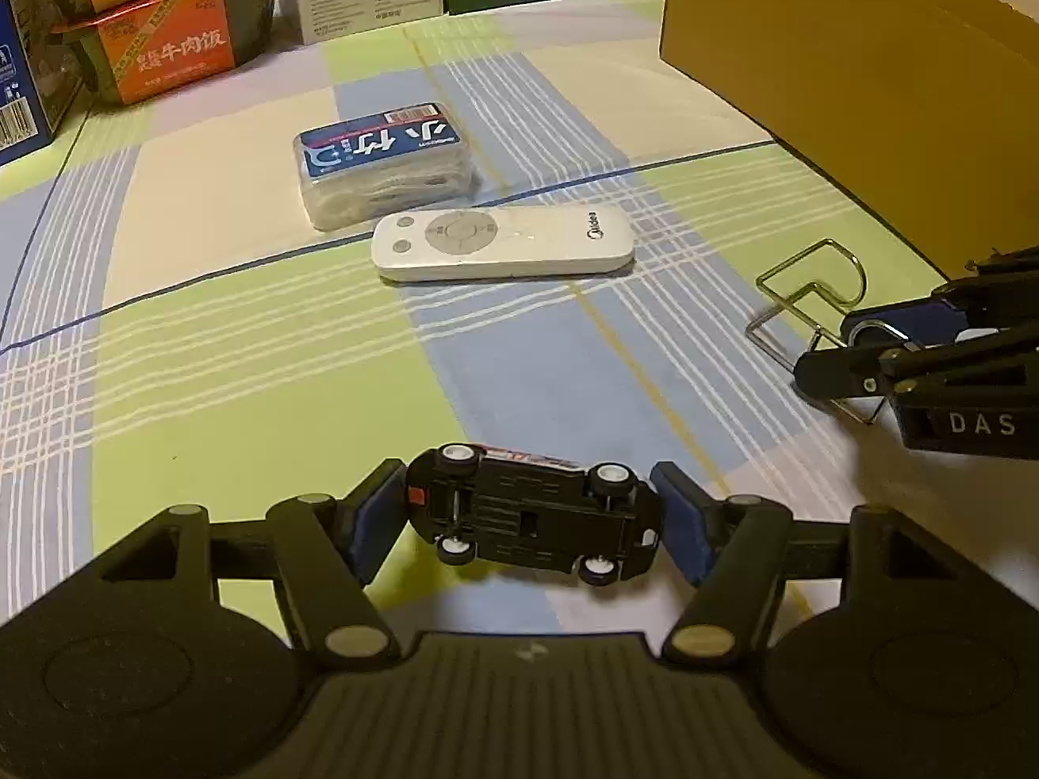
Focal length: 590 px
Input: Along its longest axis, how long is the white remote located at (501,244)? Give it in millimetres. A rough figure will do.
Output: around 116 millimetres
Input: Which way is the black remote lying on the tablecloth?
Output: The remote is white, not black; it lies sideways.
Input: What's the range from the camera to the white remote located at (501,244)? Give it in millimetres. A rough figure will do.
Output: around 251 millimetres
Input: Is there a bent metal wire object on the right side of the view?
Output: Yes, near the other gripper.
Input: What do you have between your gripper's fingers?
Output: I'm holding a toy car with its underside facing the camera.
